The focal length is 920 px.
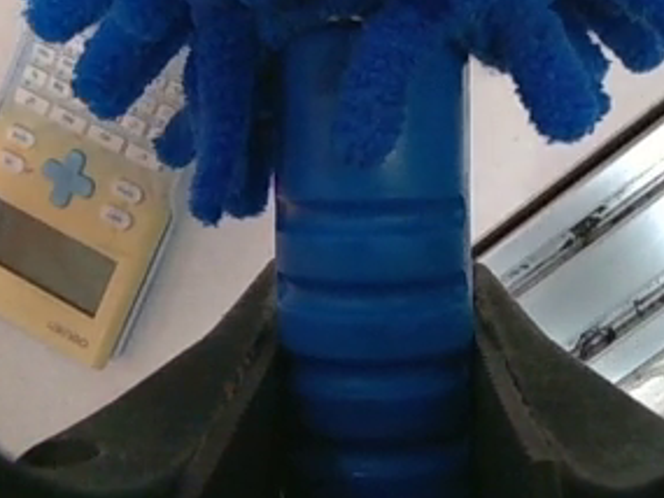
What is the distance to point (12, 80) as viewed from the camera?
33.6 cm

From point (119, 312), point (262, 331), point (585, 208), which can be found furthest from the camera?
point (119, 312)

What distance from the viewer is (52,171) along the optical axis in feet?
1.088

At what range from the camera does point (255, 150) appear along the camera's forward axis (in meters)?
0.116

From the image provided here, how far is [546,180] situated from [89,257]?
0.532 ft

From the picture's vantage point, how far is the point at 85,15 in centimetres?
10.9

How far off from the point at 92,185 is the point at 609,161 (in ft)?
0.585

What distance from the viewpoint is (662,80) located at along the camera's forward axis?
0.287 m

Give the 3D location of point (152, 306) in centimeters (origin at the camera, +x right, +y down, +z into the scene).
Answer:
(-6.5, 2.0, 34.2)

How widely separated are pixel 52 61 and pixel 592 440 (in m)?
0.290

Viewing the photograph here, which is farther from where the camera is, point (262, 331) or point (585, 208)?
point (585, 208)

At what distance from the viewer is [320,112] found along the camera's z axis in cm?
10.9

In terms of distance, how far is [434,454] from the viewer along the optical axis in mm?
113

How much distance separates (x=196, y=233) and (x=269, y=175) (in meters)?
0.218

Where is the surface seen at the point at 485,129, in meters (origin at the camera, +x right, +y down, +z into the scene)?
(0.052, -0.040, 0.304)

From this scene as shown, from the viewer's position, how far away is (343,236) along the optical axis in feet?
0.363

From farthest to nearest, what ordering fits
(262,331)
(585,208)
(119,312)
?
(119,312) → (585,208) → (262,331)

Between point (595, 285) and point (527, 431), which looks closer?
point (527, 431)

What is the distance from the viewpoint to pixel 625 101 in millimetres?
291

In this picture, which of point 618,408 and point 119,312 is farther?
point 119,312

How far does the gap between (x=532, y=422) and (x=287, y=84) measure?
5.0 centimetres

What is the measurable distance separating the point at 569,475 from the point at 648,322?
245 millimetres

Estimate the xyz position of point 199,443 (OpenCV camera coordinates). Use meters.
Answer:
(-0.011, 0.016, 0.079)
